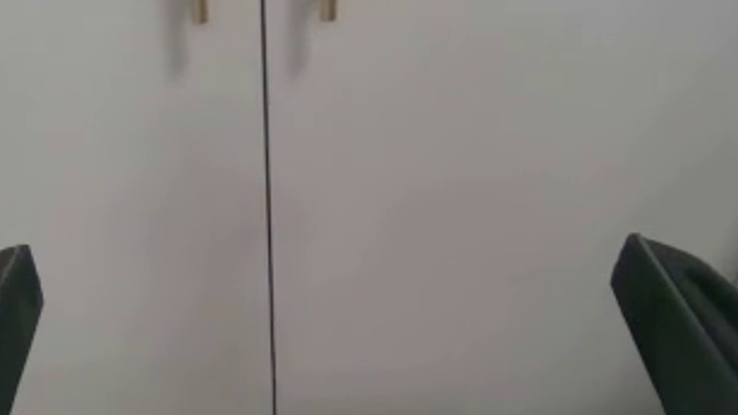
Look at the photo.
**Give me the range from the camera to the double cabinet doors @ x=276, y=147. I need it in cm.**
58.6cm.

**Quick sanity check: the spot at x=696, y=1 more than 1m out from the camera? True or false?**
False.

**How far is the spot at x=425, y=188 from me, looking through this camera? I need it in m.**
0.624m.

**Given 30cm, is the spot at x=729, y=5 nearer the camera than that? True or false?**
False.

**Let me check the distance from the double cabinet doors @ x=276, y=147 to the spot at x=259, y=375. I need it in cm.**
24.4cm.

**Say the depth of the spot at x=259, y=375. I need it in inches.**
28.3in.

